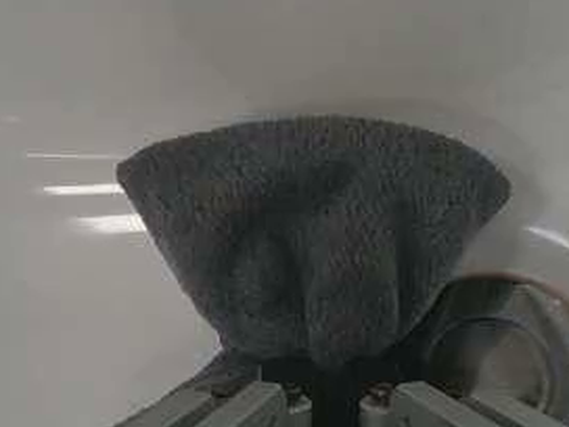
which one closer to camera, the spot at (469, 24) or the spot at (47, 80)?
=> spot at (469, 24)
what's the real distance the spot at (47, 80) to the spot at (450, 72)
Give it in centimeters. A rough figure will do. Number only.
=> 11
what is distance between the spot at (469, 3) and the spot at (84, 45)
Give it in centimeters. A rough figure will do. Number only.
=> 10
How far apart, point to point, are the spot at (375, 36) and the spot at (469, 24)? Give it in centimeters. A rough figure will do. Number only.
=> 2
Is the gap between the camera and the spot at (450, 72) smaller than 8.6 centimeters? Reply YES or NO.
=> NO
